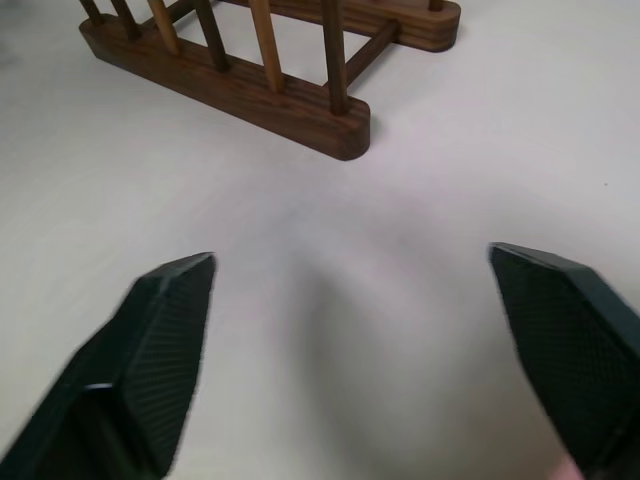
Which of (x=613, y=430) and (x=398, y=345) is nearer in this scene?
(x=613, y=430)

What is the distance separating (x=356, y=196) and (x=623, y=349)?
11.4 centimetres

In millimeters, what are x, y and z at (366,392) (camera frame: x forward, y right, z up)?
(121, 16, -47)

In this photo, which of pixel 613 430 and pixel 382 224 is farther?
pixel 382 224

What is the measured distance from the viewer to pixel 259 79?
0.195 m

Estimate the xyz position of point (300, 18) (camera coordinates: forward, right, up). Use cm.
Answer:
(25.7, -1.0, 14.6)

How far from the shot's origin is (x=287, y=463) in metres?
0.110

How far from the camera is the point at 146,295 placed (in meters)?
0.070

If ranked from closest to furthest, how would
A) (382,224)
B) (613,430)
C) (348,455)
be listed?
(613,430), (348,455), (382,224)

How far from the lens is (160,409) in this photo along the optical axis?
66 millimetres

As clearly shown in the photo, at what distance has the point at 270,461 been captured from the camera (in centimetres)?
11.0

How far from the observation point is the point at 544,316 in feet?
0.253

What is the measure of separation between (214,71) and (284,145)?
0.203 ft

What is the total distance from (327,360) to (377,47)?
0.165 meters

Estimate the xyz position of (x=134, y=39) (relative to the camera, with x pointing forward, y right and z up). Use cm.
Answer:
(23.2, -10.8, 12.0)

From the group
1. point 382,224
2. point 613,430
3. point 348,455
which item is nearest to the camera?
point 613,430

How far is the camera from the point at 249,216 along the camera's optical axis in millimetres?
164

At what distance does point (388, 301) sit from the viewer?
13.7 centimetres

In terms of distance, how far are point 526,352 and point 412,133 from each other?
12.0cm

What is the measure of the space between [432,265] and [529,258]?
0.058 metres

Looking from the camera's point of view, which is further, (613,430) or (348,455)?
(348,455)

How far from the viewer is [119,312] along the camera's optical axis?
6.7 centimetres

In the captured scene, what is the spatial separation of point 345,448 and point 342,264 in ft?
0.200
